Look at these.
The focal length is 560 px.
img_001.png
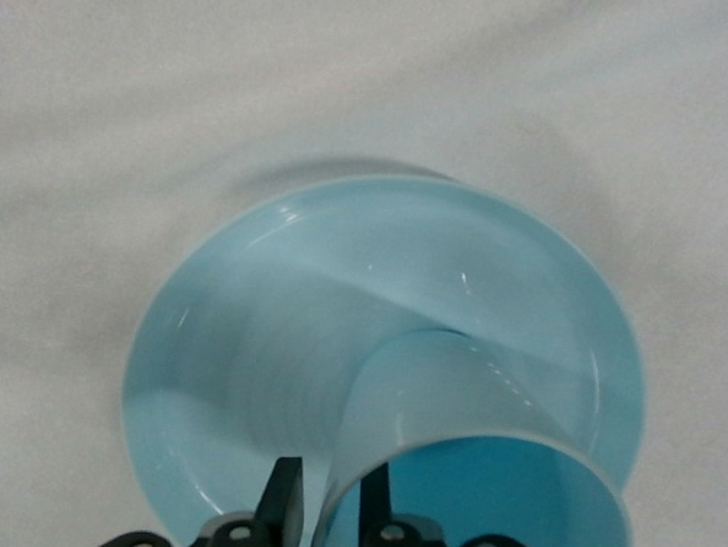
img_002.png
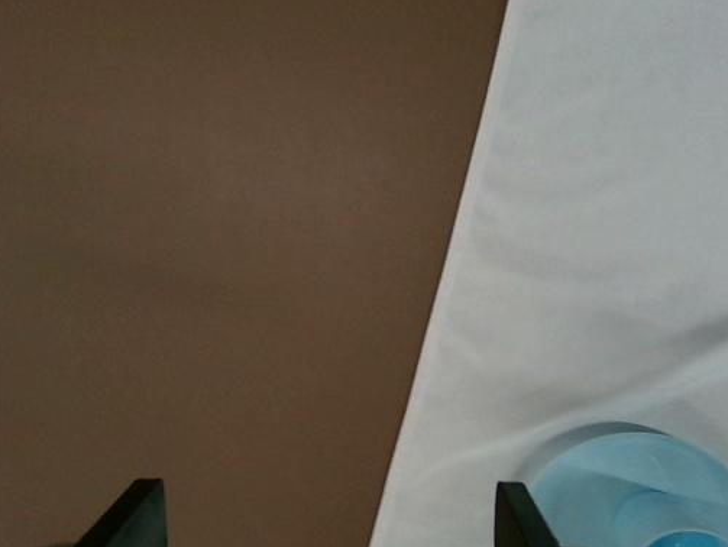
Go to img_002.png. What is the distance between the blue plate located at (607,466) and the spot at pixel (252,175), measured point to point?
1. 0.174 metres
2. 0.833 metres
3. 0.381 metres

3

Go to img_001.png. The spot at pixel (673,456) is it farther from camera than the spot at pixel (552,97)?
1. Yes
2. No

1

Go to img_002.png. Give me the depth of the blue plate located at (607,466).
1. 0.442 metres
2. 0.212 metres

1

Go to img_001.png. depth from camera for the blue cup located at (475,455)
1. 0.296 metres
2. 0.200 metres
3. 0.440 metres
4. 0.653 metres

2

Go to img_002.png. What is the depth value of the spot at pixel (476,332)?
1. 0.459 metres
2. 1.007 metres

1

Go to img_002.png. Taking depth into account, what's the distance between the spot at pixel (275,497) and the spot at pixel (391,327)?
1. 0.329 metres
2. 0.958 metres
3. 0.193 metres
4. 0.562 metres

3

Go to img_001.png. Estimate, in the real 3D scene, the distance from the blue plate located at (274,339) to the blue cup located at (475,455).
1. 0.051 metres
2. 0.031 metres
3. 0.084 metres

3

